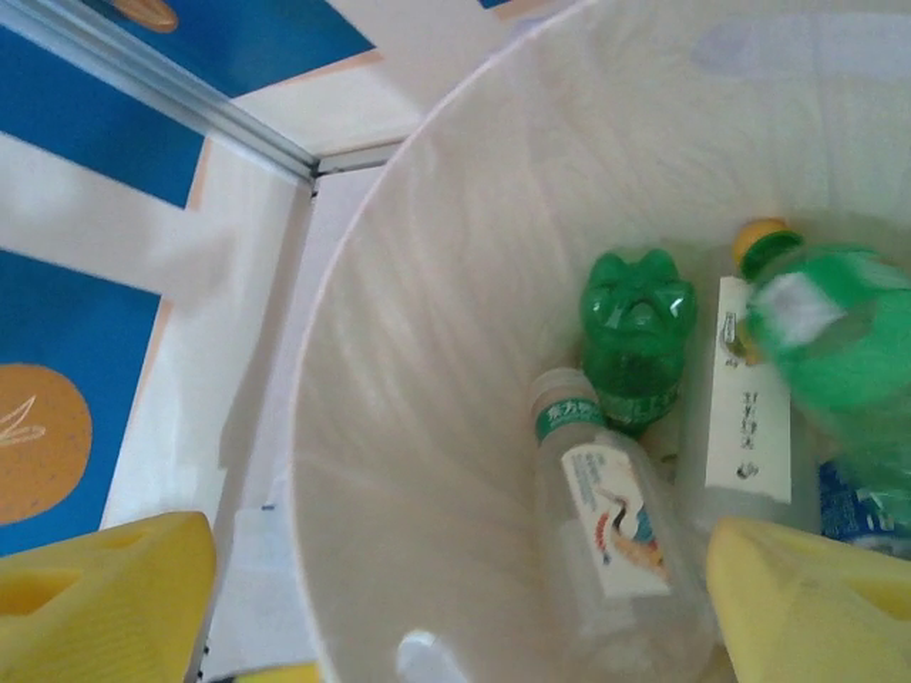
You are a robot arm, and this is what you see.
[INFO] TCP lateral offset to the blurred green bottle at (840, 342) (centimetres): 14.5 right
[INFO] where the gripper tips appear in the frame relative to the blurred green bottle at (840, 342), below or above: below
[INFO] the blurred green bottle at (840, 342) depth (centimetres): 21.1
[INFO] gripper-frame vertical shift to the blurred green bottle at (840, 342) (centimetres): 2.3 down
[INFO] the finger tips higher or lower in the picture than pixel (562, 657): higher
